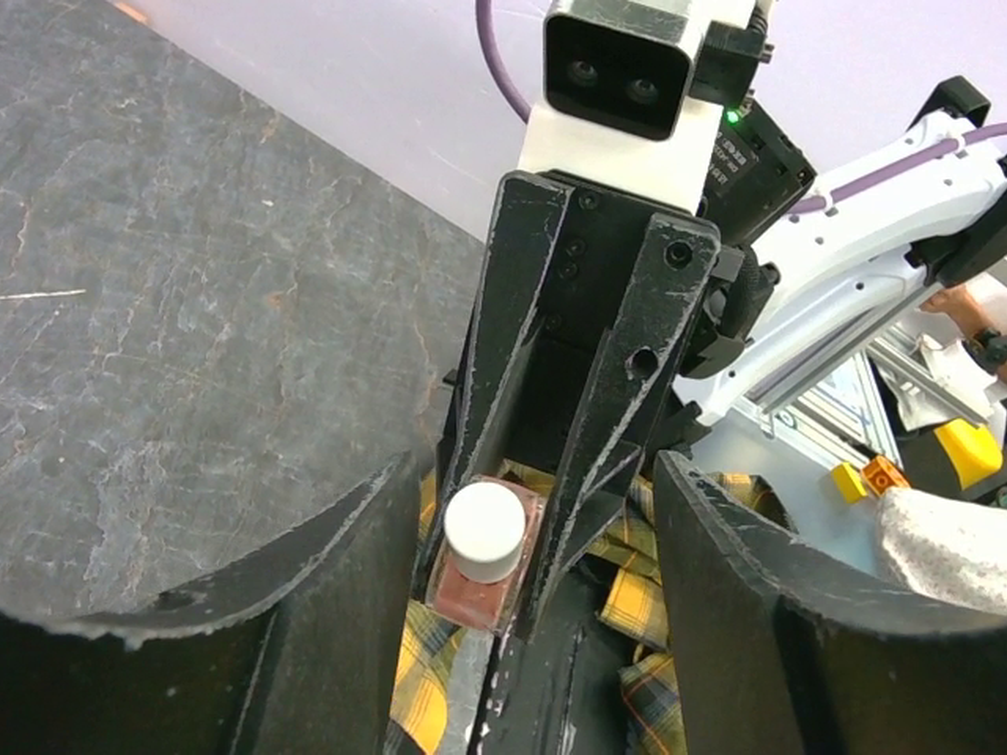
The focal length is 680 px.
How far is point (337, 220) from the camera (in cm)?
67.6
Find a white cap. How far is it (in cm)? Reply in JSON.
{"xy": [486, 515], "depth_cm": 13.0}
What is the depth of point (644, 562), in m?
0.550
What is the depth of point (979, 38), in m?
0.628
